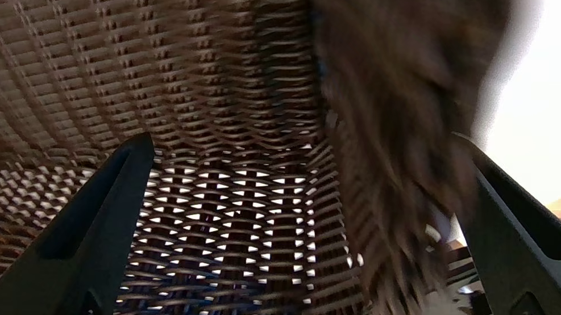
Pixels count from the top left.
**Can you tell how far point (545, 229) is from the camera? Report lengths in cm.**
9.1 centimeters

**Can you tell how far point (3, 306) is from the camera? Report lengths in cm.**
6.5 centimeters

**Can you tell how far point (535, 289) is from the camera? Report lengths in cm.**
8.1 centimeters

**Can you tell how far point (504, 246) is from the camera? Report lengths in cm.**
9.2 centimeters

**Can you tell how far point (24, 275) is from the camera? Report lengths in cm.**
7.0 centimeters

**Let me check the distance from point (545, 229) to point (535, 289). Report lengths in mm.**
17 millimeters

